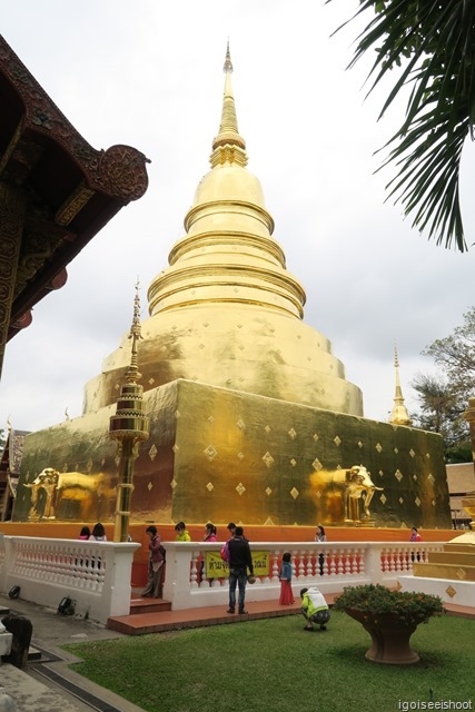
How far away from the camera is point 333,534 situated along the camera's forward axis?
466 inches

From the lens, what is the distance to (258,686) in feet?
14.8

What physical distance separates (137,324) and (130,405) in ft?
6.19

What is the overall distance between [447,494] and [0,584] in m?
11.6

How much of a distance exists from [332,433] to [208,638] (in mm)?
7742

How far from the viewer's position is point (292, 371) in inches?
576

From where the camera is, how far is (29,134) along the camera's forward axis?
410cm

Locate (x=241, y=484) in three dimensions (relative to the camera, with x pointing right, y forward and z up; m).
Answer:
(0.09, 11.56, -2.66)

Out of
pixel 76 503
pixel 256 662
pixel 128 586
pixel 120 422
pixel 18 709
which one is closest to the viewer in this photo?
pixel 18 709

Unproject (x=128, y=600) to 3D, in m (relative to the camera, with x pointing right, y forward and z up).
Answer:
(-1.44, 7.35, -3.22)

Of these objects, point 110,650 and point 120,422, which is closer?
point 110,650

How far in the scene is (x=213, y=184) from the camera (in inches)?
808

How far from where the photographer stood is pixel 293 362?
1487 cm

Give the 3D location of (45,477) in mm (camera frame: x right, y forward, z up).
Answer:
(-4597, 13320, -2910)

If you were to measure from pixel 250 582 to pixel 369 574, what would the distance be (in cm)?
274

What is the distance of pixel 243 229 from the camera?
18609 millimetres

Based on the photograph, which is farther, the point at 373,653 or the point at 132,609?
the point at 132,609

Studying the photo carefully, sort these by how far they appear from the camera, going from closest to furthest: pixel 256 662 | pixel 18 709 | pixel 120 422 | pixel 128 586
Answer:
pixel 18 709 < pixel 256 662 < pixel 128 586 < pixel 120 422

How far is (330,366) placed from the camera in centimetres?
1582

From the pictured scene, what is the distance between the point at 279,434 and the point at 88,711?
9.01m

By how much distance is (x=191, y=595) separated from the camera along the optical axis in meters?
7.90

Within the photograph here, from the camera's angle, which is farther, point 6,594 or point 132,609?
point 6,594

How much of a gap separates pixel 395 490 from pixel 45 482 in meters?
8.65
